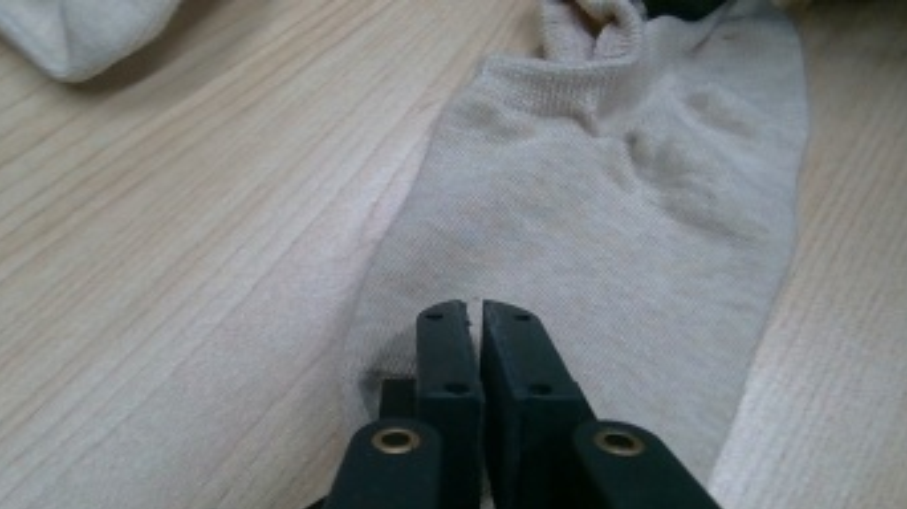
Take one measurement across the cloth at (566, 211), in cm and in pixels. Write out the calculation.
Actual size ~ 9.3 cm
Opposite edges: (415, 186), (792, 250)
Apparent size = sqrt((792 - 415)**2 + (250 - 186)**2) = 382 px
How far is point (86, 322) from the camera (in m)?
0.117
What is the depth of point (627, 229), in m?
0.126
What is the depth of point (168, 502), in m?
0.105
